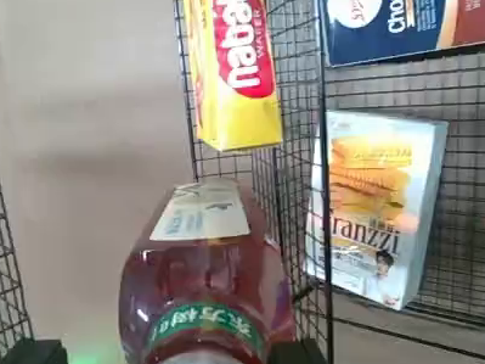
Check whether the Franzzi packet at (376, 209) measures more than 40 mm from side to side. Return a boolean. True
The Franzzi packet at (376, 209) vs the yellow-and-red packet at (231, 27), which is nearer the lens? The yellow-and-red packet.
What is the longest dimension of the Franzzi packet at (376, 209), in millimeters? 156 mm.
